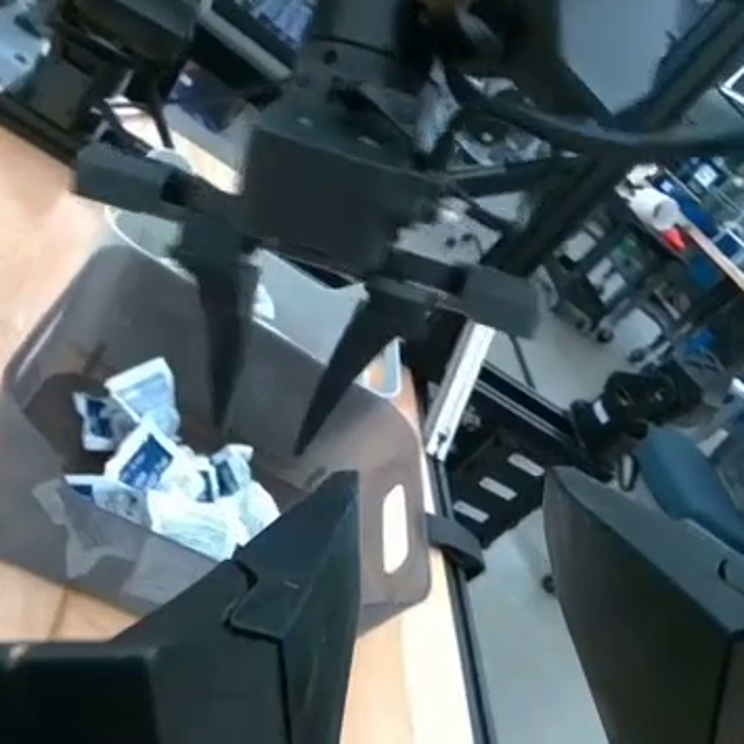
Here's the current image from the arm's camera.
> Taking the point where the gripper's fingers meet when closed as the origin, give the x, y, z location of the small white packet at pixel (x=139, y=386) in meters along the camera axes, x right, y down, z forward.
(-0.128, -0.013, 0.216)
